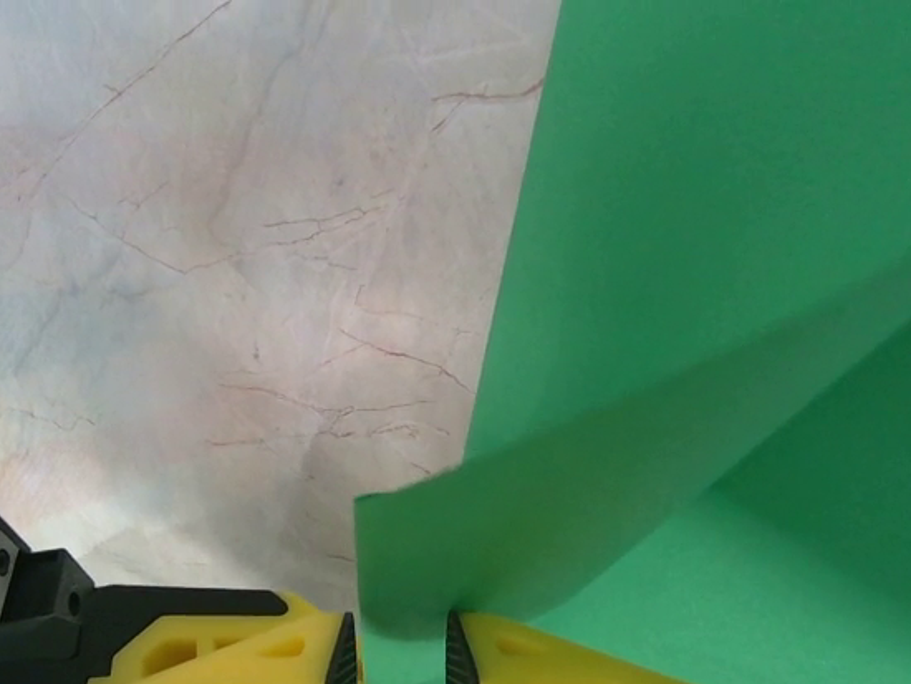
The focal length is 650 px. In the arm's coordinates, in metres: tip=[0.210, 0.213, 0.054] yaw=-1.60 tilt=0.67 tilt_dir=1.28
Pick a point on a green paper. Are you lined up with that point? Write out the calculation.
Green paper: at (719, 232)
Where the gripper would land if it went straight down: (417, 630)
Error right in the image ≈ 0.025 m
Error up in the image ≈ 0.056 m
Image right, in the arm's axes = (cos(yaw), sin(yaw)) = (cos(-1.60), sin(-1.60)) = (-0.029, -1.000)
Image up, in the arm's axes = (-sin(yaw), cos(yaw)) = (1.000, -0.029)
Move = error right × image right + error up × image up = 0.025 × (-0.029, -1.000) + 0.056 × (1.000, -0.029) = (0.055, -0.027) m
Goal = tip + move = (0.210, 0.213) + (0.055, -0.027) = (0.265, 0.186) m
Distance to move = √(0.055² + (-0.027)²) = 0.061 m
Lined up (within 0.02 m)? 0.061 ≥ 0.02, so no
